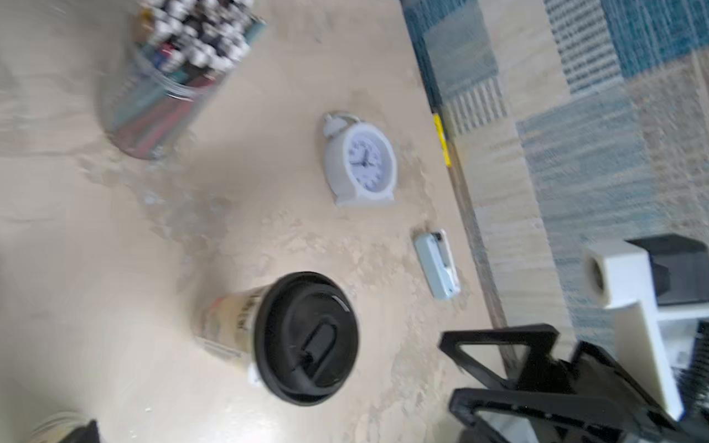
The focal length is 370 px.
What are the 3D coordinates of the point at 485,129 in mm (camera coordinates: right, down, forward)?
(224, -153, 744)

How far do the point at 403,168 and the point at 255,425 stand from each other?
16.63 inches

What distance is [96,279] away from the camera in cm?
30.6

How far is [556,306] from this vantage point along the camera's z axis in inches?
28.78

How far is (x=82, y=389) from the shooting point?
28.4 cm

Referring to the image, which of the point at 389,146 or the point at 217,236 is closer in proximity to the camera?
the point at 217,236

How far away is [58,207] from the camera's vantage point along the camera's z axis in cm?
29.6

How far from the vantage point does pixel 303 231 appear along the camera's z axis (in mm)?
478

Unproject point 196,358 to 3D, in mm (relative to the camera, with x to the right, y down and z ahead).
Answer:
(-165, 133, 356)

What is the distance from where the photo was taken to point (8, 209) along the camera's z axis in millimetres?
270

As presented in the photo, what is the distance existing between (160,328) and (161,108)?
0.653 ft

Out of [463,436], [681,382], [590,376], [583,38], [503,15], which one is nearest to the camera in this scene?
[463,436]

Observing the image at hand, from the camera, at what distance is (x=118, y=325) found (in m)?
0.31

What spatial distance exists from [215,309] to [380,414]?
29.0cm

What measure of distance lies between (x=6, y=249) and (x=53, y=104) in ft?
0.45

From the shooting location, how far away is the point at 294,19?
540 millimetres

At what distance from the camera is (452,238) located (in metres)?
0.69

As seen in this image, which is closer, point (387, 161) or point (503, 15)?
point (387, 161)

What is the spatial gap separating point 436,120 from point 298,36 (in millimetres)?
332

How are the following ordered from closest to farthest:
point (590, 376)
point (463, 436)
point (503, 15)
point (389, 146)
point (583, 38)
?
1. point (463, 436)
2. point (590, 376)
3. point (389, 146)
4. point (583, 38)
5. point (503, 15)

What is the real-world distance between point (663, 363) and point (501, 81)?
56.6 centimetres

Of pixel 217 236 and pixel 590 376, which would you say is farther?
pixel 217 236

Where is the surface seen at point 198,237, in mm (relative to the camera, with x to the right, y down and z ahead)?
(-171, 16, 381)
